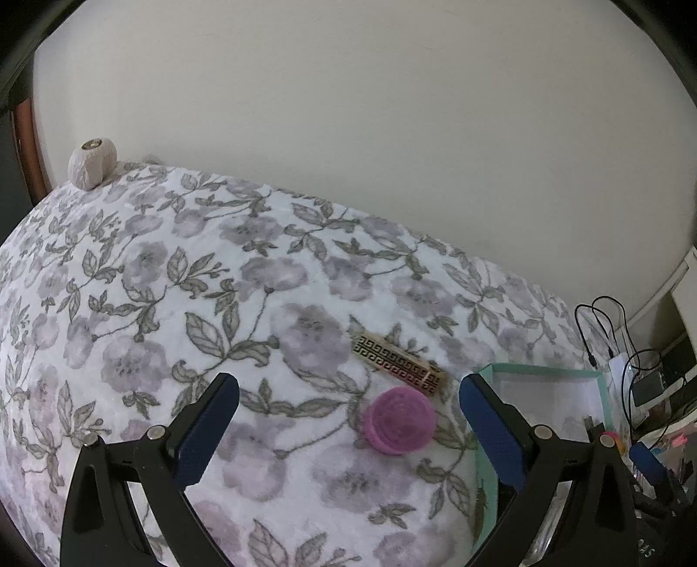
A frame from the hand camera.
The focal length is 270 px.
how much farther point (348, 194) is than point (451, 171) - 6.4cm.
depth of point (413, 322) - 25.5cm.
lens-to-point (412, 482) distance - 16.6cm.
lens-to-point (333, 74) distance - 25.2cm.
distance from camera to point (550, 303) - 32.8cm.
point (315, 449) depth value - 17.2cm.
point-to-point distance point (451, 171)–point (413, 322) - 21.6cm.
